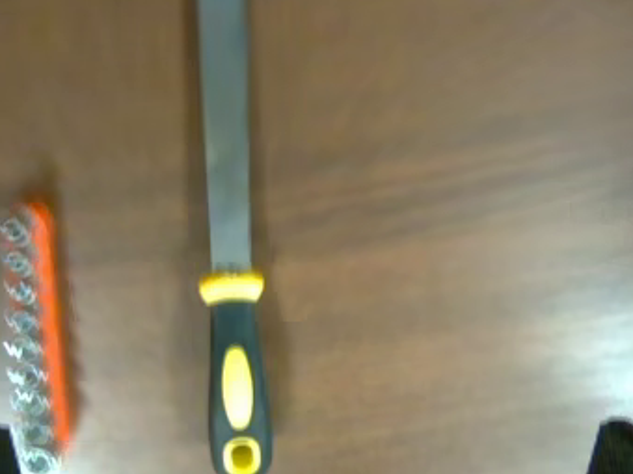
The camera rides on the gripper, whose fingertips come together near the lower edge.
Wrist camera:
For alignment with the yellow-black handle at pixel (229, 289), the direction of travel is left.
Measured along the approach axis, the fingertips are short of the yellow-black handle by 0.140 m.
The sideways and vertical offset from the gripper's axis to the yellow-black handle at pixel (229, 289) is 0.032 m left and 0.053 m down.
